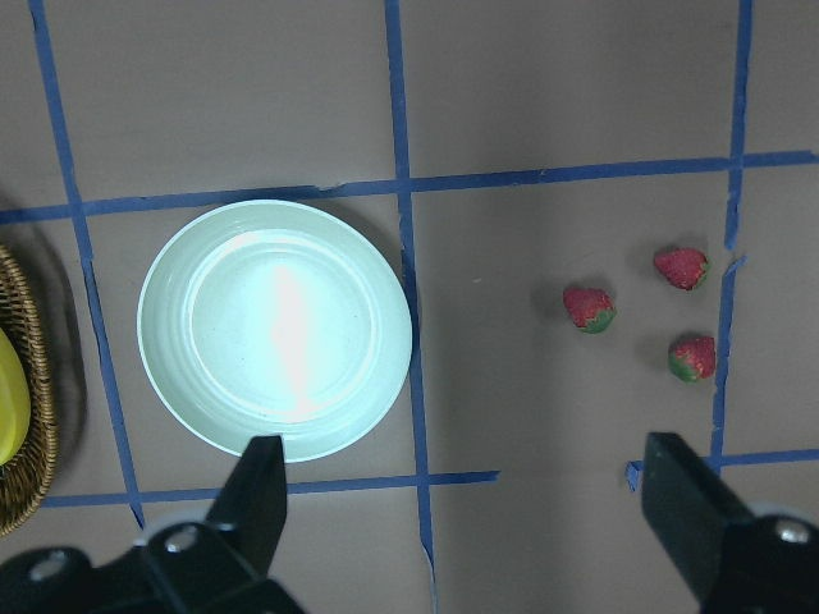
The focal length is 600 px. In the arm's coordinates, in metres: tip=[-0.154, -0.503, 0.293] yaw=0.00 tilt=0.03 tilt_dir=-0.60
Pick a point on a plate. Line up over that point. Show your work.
Plate: at (274, 329)
Where the gripper would land: (435, 270)
Offset right in the picture ≈ -0.121 m
Offset up in the picture ≈ -0.042 m
Picture right, in the arm's axes = (cos(yaw), sin(yaw)) = (cos(0.00), sin(0.00)) = (1.000, 0.000)
Picture up, in the arm's axes = (-sin(yaw), cos(yaw)) = (0.000, 1.000)
Move = offset right × picture right + offset up × picture up = -0.121 × (1.000, 0.000) + (-0.042) × (0.000, 1.000) = (-0.121, -0.042) m
New position = tip + move = (-0.154, -0.503) + (-0.121, -0.042) = (-0.275, -0.545) m
Length of the move = √((-0.121)² + (-0.042)²) = 0.128 m
Lined up already (within 0.02 m)? 0.128 ≥ 0.02, so no
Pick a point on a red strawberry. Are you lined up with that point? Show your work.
Red strawberry: at (590, 307)
Where the gripper would land: (435, 270)
Offset right in the picture ≈ 0.110 m
Offset up in the picture ≈ -0.025 m
Picture right, in the arm's axes = (cos(yaw), sin(yaw)) = (cos(0.00), sin(0.00)) = (1.000, 0.000)
Picture up, in the arm's axes = (-sin(yaw), cos(yaw)) = (0.000, 1.000)
Move = offset right × picture right + offset up × picture up = 0.110 × (1.000, 0.000) + (-0.025) × (0.000, 1.000) = (0.110, -0.025) m
New position = tip + move = (-0.154, -0.503) + (0.110, -0.025) = (-0.044, -0.528) m
Length of the move = √(0.110² + (-0.025)²) = 0.113 m
Lined up (within 0.02 m)? 0.113 ≥ 0.02, so no
